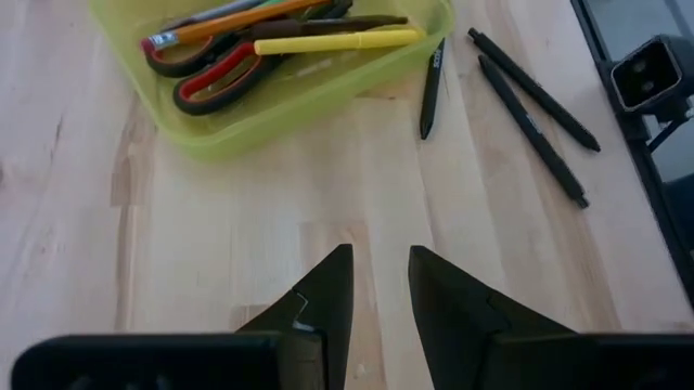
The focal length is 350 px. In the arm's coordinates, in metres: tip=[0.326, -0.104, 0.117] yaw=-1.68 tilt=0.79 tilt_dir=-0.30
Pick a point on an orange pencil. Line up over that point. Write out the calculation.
Orange pencil: at (234, 17)
Spot straight below the gripper: (332, 306)
Gap right in the picture ≈ -0.076 m
Gap up in the picture ≈ 0.184 m
Picture right, in the arm's axes = (cos(yaw), sin(yaw)) = (cos(-1.68), sin(-1.68)) = (-0.109, -0.994)
Picture up, in the arm's axes = (-sin(yaw), cos(yaw)) = (0.994, -0.109)
Move = gap right · picture right + gap up · picture up = -0.076 · (-0.109, -0.994) + 0.184 · (0.994, -0.109) = (0.191, 0.055) m
Target = tip + move = (0.326, -0.104) + (0.191, 0.055) = (0.517, -0.049) m
Distance to move = √(0.191² + 0.055²) = 0.199 m
Lined up already (within 0.02 m)? 0.199 ≥ 0.02, so no
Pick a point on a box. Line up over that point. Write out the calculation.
Box: at (271, 108)
Spot straight below the gripper: (332, 306)
Gap right in the picture ≈ -0.047 m
Gap up in the picture ≈ 0.129 m
Picture right, in the arm's axes = (cos(yaw), sin(yaw)) = (cos(-1.68), sin(-1.68)) = (-0.109, -0.994)
Picture up, in the arm's axes = (-sin(yaw), cos(yaw)) = (0.994, -0.109)
Move = gap right · picture right + gap up · picture up = -0.047 · (-0.109, -0.994) + 0.129 · (0.994, -0.109) = (0.133, 0.033) m
Target = tip + move = (0.326, -0.104) + (0.133, 0.033) = (0.459, -0.071) m
Distance to move = √(0.133² + 0.033²) = 0.137 m
Lined up already (within 0.02 m)? 0.137 ≥ 0.02, so no
